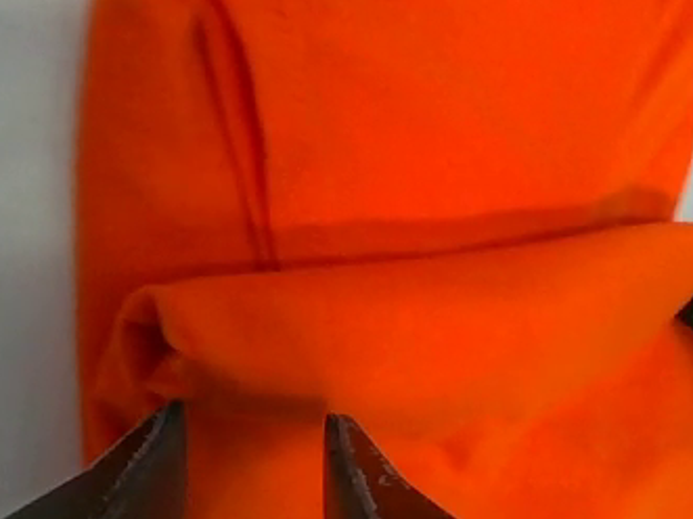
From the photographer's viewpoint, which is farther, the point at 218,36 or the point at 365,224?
the point at 365,224

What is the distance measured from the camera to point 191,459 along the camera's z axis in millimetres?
167

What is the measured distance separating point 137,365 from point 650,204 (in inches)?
7.64

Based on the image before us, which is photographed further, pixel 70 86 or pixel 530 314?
pixel 530 314

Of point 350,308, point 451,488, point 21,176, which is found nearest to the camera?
point 21,176

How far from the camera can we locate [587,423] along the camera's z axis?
257 mm

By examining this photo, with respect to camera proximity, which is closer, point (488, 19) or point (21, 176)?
point (21, 176)

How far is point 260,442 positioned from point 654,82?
174 mm

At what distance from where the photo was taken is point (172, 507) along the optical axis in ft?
0.446

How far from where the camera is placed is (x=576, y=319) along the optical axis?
0.223 metres

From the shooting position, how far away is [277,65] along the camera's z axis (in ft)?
0.578

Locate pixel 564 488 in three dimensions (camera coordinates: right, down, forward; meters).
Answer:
(0.065, 0.069, 0.246)

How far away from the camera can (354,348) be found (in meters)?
0.172

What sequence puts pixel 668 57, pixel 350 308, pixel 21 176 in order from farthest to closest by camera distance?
pixel 668 57 → pixel 350 308 → pixel 21 176

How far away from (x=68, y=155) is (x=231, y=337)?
0.047 meters

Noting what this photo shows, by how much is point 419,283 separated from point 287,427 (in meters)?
0.044

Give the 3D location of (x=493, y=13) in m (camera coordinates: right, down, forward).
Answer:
(0.037, -0.063, 0.220)

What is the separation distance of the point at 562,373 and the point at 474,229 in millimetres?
46

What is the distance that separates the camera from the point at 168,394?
0.154 meters

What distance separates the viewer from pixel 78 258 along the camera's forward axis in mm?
160

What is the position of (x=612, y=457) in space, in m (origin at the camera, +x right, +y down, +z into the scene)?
(0.083, 0.062, 0.259)

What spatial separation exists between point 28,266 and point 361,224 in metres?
0.078

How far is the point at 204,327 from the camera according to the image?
0.152m
